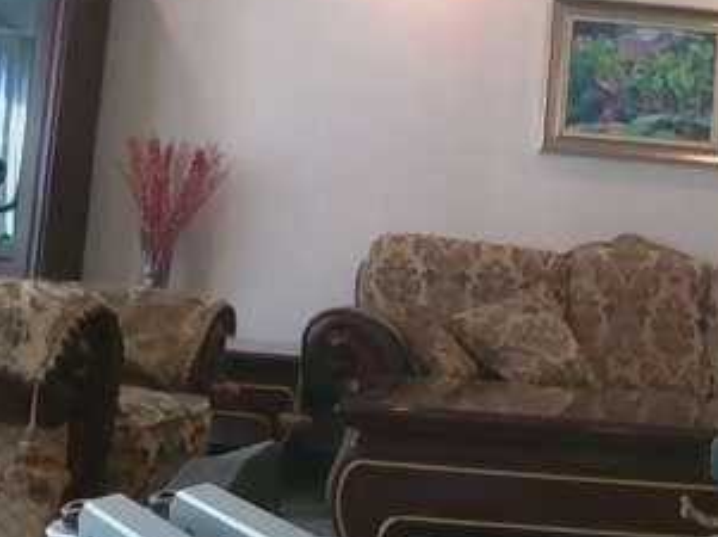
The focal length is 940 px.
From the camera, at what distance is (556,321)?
342.6 centimetres

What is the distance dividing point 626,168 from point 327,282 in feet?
4.385

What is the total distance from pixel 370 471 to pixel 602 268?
211.1 cm

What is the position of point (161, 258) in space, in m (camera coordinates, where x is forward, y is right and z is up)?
(3.787, -0.767, 0.039)

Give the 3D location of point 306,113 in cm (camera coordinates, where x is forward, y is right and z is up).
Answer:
(397.7, -21.3, 65.2)

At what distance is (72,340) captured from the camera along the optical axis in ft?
4.952

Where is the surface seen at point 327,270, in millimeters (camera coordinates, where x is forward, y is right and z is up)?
(3930, -120, -8)

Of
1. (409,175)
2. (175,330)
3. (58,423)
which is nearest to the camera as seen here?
(58,423)

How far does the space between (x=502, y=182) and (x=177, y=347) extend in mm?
1955

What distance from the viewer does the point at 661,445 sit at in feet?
5.478

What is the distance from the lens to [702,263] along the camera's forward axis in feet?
11.901

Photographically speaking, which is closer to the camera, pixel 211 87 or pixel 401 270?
pixel 401 270

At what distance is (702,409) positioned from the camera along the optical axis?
6.833 feet

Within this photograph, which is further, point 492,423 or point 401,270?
point 401,270

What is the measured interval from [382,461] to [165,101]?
8.744ft

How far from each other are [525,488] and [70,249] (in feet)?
8.674

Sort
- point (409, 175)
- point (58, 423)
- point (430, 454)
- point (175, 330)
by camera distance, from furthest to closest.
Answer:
point (409, 175) > point (175, 330) > point (430, 454) > point (58, 423)

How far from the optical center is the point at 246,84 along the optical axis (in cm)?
400.0

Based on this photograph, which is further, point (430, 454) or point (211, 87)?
point (211, 87)

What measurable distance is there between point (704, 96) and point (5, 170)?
9.224ft

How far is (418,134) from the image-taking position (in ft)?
12.921

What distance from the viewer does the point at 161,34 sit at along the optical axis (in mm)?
4037

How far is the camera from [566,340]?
11.039 ft
